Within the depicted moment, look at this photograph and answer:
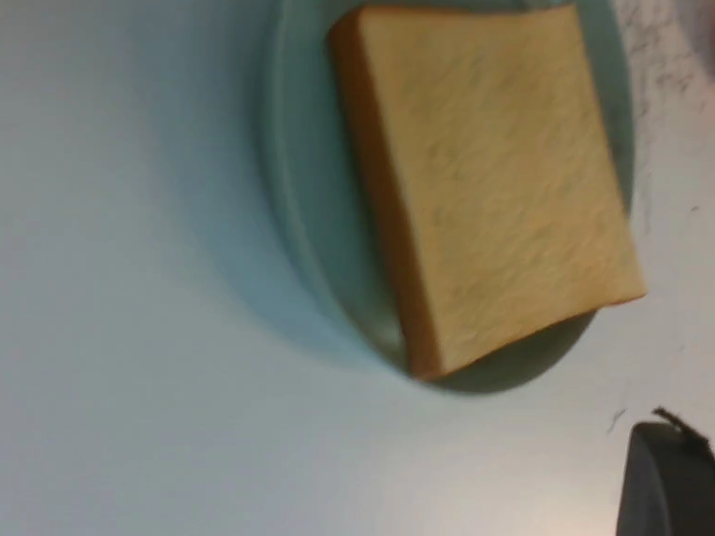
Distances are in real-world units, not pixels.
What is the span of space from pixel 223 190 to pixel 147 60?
0.04 meters

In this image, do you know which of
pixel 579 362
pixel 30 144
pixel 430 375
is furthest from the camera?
pixel 579 362

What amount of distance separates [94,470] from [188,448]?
0.03m

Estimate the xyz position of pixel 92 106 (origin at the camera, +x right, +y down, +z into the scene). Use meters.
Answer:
(-0.071, -0.043, 0.228)

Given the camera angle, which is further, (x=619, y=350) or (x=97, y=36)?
(x=619, y=350)

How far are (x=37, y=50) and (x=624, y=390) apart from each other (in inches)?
12.68

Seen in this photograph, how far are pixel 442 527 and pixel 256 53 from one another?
190 mm

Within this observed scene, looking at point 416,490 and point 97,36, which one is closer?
point 97,36

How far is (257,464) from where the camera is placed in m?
0.27

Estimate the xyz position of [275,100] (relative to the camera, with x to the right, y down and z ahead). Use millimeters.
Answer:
(-25, -52, 261)

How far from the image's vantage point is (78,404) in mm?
227

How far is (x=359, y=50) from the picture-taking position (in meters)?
0.26

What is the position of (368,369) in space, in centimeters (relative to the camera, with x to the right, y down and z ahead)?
(0.4, 3.6, 29.8)

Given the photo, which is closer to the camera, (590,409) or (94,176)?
(94,176)

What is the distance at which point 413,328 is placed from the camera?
280 mm

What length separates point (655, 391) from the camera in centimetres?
44.6

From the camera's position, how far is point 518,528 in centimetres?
36.0

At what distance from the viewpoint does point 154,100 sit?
0.24 m

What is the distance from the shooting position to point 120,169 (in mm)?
233

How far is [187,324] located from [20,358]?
0.159ft

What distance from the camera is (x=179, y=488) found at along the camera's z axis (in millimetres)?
248

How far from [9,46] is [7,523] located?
119 mm

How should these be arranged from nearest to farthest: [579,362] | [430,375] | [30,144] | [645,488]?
[645,488]
[30,144]
[430,375]
[579,362]
